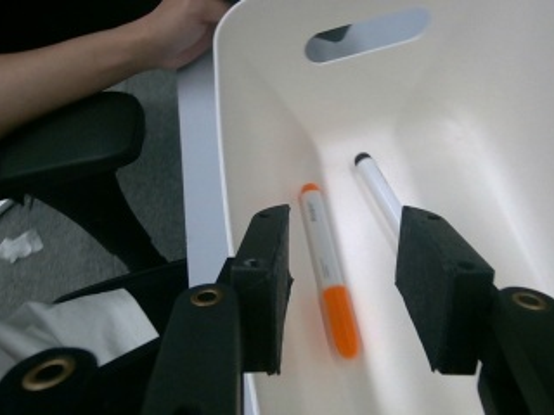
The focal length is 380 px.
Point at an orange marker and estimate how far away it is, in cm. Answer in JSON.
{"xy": [329, 274], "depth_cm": 26.5}
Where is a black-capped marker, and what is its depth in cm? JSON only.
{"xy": [380, 189], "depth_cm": 29.2}
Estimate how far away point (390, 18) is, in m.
0.402
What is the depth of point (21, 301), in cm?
107.7
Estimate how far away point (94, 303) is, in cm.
39.8
